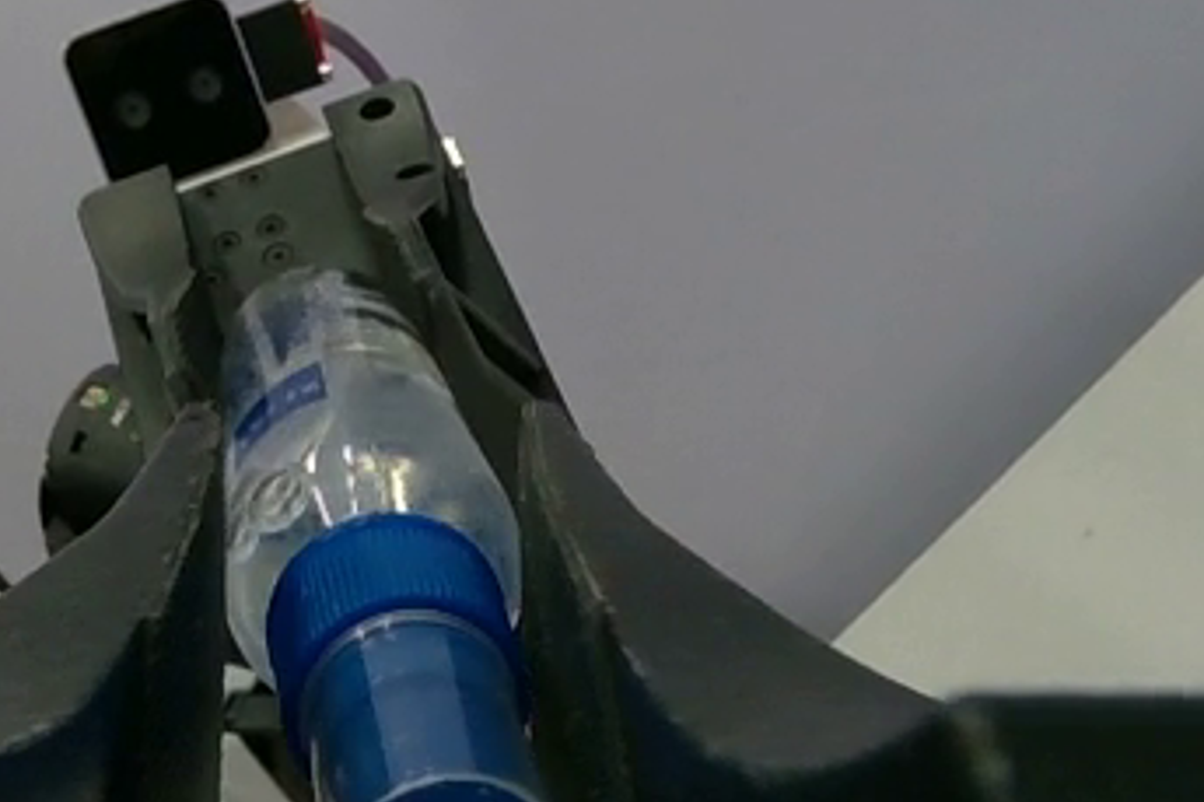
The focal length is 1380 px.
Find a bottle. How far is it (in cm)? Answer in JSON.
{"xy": [376, 534], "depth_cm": 11.3}
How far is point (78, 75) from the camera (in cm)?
31.9
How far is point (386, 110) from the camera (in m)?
0.295
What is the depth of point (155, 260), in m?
0.281
